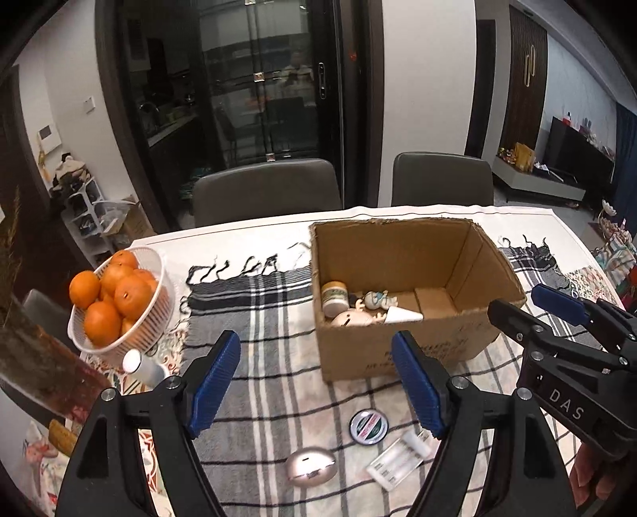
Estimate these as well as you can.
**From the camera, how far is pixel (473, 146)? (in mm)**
2333 millimetres

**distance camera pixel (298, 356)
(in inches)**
13.2 inches

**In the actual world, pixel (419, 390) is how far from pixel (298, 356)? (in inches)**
10.8 inches

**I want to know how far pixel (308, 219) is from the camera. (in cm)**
56.5 centimetres

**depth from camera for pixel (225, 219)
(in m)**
0.590 metres

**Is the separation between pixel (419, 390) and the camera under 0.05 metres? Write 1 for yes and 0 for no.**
0

